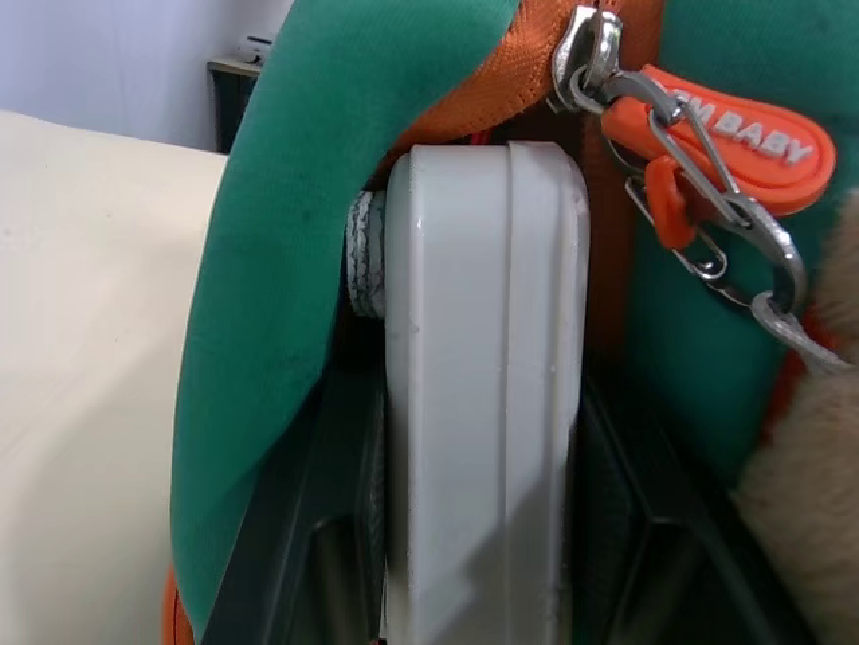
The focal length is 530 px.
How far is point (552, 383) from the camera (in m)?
0.069
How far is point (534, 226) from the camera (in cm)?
7.0
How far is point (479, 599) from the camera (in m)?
0.072
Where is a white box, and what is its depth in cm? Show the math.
Location: (483, 405)
Edges: (388, 393), (579, 393)
Apparent size = 579 − 388 = 191 px
Physical size ≈ 2.6 cm
Distance from the camera = focal length × physical size ÷ apparent size = 530 × 2.6 ÷ 191 = 7.2 cm
